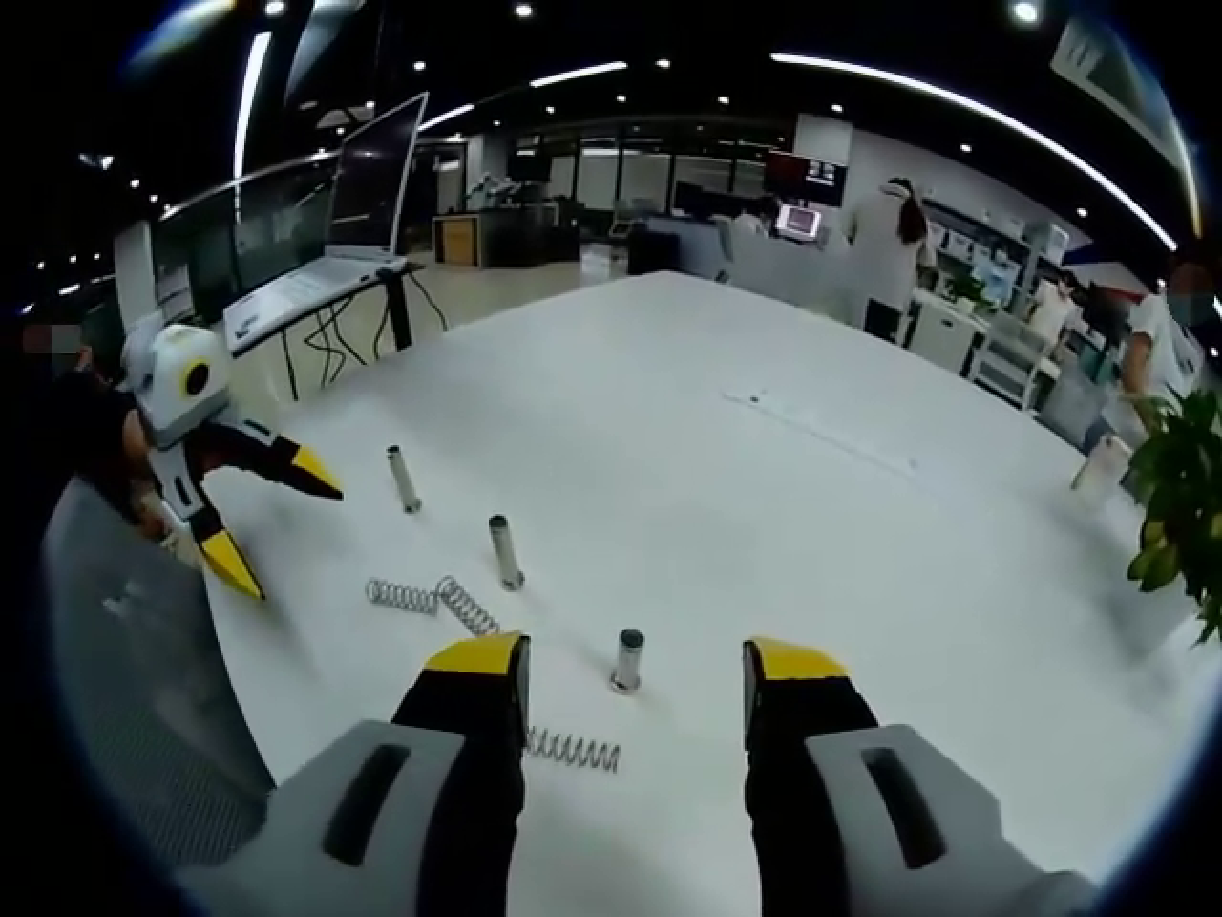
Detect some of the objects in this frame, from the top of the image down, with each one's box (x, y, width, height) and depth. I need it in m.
1. large black monitor: [764, 151, 82, 55]; 2.411 m
2. large black monitor: [508, 153, 44, 30]; 4.043 m
3. wooden cabinet: [435, 216, 44, 50]; 4.305 m
4. white desk: [208, 273, 1010, 644]; 0.351 m
5. silver metal cylinder: [388, 445, 34, 69]; 0.293 m
6. silver metal cylinder: [489, 514, 36, 76]; 0.249 m
7. metal coil spring: [435, 575, 67, 61]; 0.244 m
8. metal coil spring: [367, 579, 72, 36]; 0.235 m
9. silver metal cylinder: [611, 629, 32, 64]; 0.194 m
10. metal coil spring: [525, 728, 96, 46]; 0.174 m

